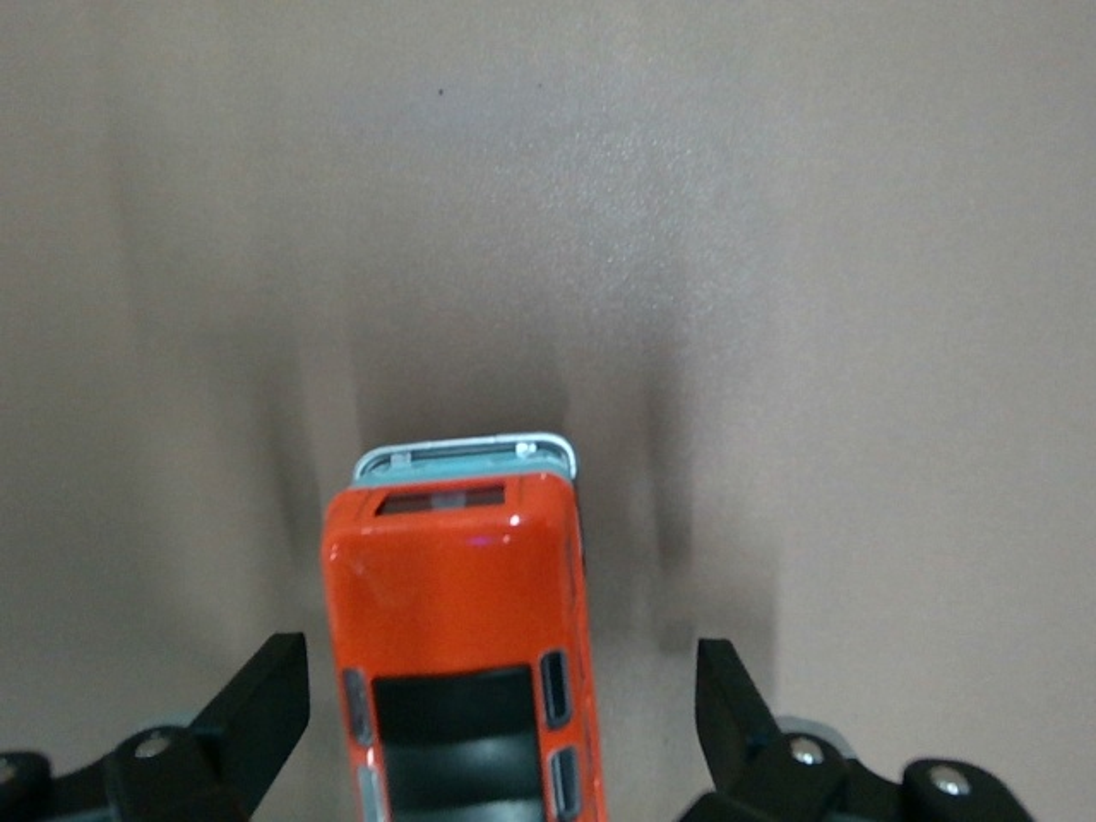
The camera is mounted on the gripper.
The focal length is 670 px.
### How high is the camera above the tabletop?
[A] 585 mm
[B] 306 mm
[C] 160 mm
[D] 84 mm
C

